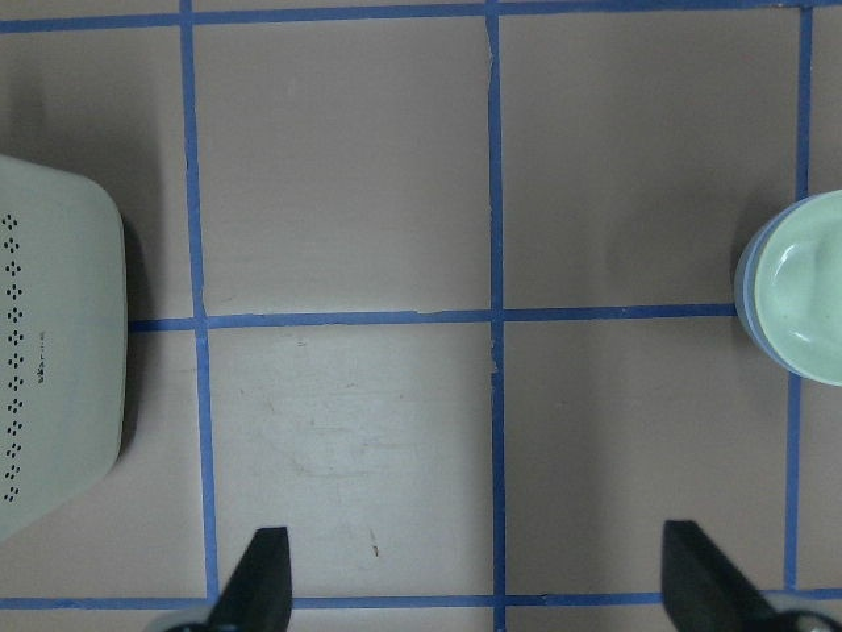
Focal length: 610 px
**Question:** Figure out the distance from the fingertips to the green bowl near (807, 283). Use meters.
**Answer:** 0.433 meters

